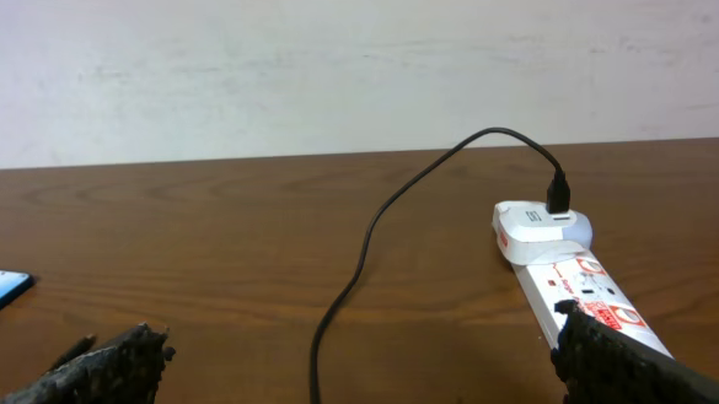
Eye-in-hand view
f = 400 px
Query: Would the gripper have to move left or right to meet the white adapter located at (543, 240)? Tell me briefly.
Result: Looks like right.
Query: how much further forward from fingertips to the white adapter located at (543, 240)
(Unit: mm) Answer in a sentence.
Result: The white adapter located at (543, 240) is 211 mm ahead.
